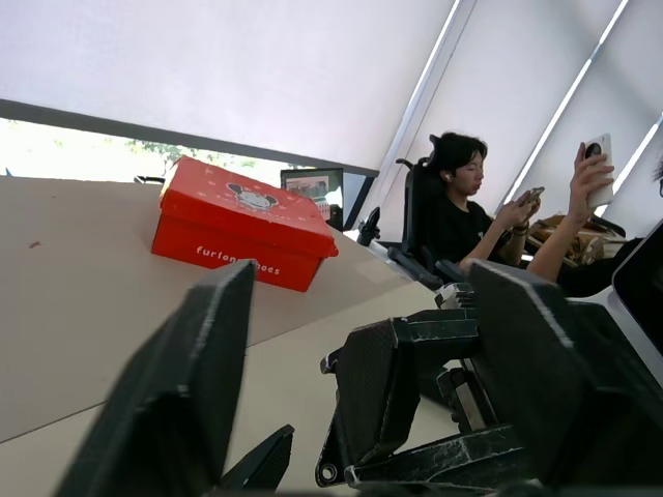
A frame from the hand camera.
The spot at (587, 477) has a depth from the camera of 6.4 cm.
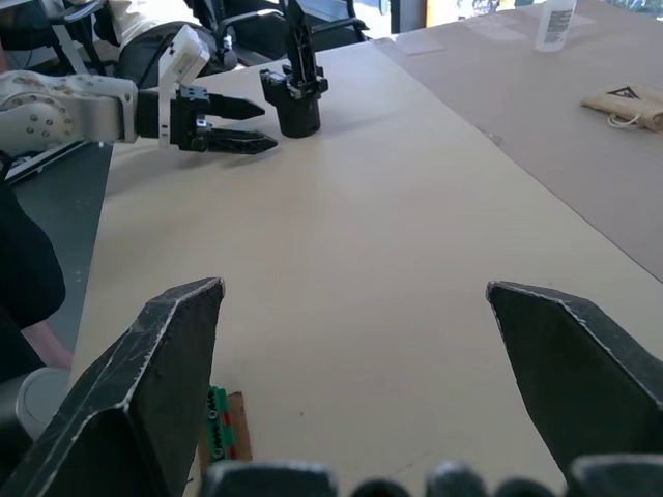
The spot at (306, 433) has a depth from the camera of 22.0 cm.
